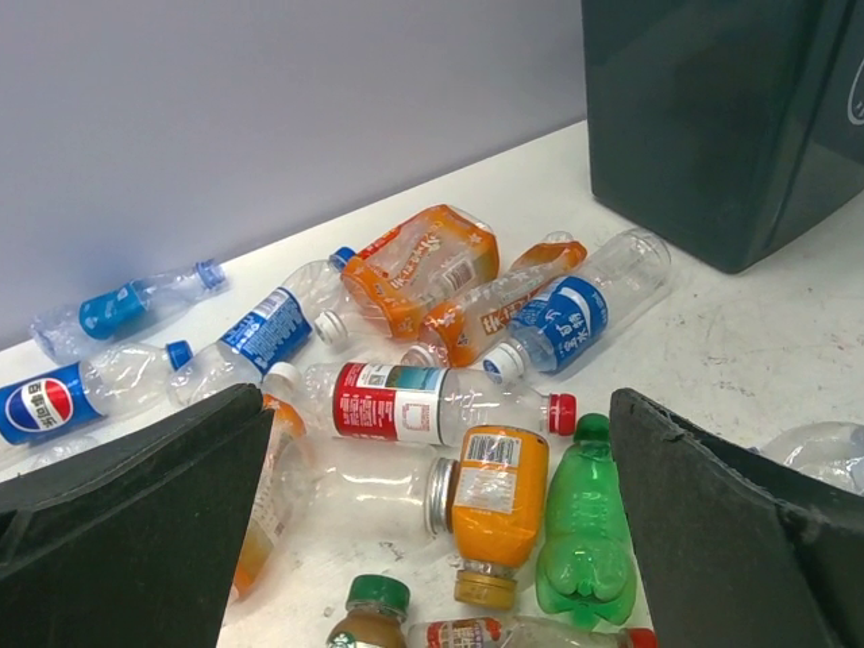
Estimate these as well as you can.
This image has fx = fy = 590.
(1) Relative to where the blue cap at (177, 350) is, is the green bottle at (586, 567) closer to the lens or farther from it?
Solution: Closer.
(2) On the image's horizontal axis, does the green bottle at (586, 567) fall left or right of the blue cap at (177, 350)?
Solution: Right.
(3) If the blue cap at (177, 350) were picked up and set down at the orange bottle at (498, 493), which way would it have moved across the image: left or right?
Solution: Right.
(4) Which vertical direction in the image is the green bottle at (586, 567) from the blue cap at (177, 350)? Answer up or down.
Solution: Down.
